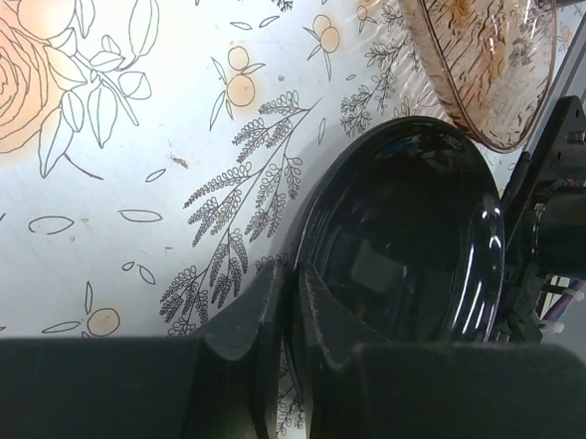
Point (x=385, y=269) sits 18 cm from the camera.
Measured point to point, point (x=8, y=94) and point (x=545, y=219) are 28 cm apart.
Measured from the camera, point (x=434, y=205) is 19 cm away.
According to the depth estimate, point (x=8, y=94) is 10 cm from the camera.
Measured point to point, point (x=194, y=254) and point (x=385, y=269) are 9 cm apart.
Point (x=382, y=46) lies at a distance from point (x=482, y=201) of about 9 cm.
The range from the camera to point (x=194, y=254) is 13 cm.
